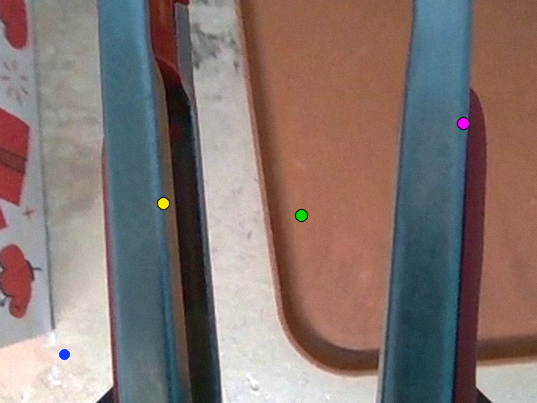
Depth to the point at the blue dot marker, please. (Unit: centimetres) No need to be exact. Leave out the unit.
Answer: 33
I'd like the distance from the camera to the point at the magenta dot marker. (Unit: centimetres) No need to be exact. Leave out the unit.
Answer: 6
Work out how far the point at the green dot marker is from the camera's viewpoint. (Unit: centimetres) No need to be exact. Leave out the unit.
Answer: 30
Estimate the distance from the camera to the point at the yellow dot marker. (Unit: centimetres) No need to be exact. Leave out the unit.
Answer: 7
